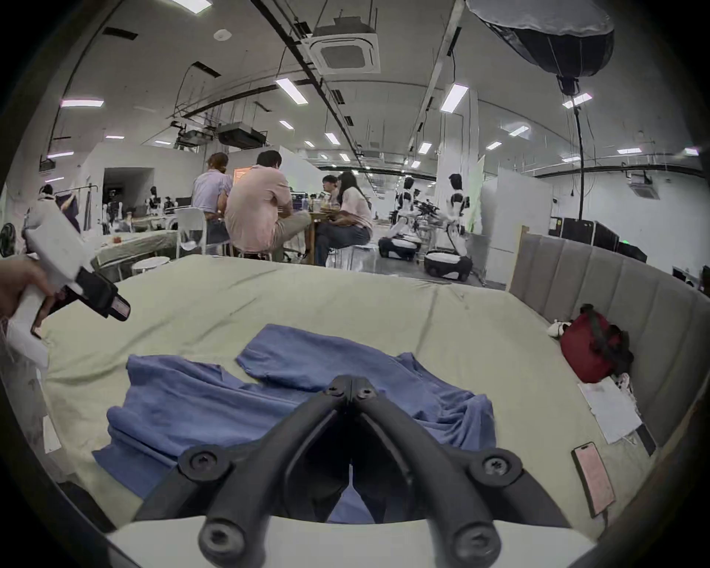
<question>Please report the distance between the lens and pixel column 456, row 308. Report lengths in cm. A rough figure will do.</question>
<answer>Roughly 72 cm.</answer>
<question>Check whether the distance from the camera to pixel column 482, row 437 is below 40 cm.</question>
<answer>yes</answer>
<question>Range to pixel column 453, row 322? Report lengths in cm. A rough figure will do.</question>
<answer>Around 61 cm.</answer>
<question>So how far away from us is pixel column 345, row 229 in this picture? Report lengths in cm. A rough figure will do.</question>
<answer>200 cm, roughly.</answer>
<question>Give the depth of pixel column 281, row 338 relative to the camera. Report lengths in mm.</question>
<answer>Its depth is about 450 mm.</answer>
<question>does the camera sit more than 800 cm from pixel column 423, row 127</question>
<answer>no</answer>
